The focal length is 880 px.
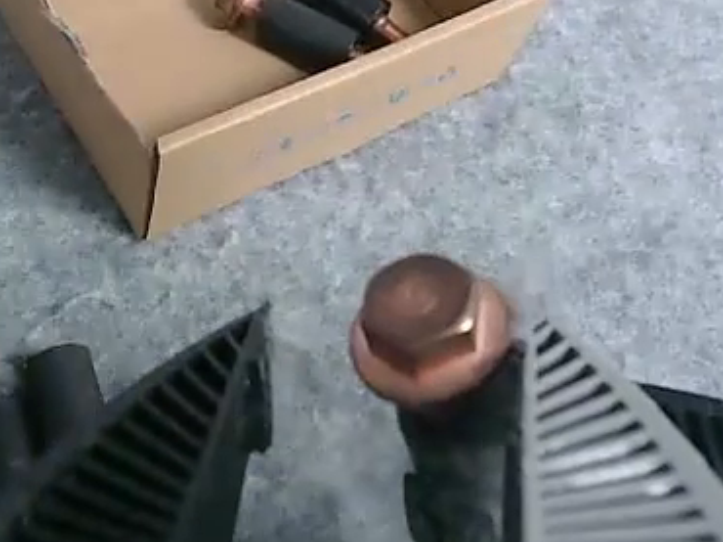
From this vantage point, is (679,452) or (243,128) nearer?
(679,452)

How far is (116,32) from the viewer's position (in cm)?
29.4

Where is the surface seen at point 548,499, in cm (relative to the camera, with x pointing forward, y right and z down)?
(8.8, 1.8, 2.2)

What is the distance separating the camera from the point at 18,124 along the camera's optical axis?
0.889 ft

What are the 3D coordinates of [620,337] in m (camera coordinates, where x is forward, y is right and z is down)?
(0.291, 0.083, 0.021)

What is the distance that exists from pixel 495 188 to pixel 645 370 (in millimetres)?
76

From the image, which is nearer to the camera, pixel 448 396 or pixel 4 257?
pixel 448 396

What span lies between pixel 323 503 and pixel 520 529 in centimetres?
16.2

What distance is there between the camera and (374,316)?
4.53 inches

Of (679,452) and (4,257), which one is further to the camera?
(4,257)

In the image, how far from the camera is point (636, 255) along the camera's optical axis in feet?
1.009

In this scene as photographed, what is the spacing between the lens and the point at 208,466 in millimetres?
101

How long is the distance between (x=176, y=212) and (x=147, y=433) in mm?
159

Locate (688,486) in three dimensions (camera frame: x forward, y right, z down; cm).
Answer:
(8.9, 3.2, 2.1)

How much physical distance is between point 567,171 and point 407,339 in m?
0.220

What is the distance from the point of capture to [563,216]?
30.7cm

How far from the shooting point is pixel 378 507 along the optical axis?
0.247 meters

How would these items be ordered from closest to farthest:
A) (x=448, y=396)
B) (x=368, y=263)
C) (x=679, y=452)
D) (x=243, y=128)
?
(x=679, y=452)
(x=448, y=396)
(x=243, y=128)
(x=368, y=263)

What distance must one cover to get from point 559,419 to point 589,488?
1.1 cm

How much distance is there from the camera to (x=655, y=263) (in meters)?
0.308

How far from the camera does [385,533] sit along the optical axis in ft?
0.801

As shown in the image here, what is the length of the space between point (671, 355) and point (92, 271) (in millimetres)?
184

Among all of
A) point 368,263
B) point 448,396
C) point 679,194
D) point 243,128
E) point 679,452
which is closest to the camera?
point 679,452
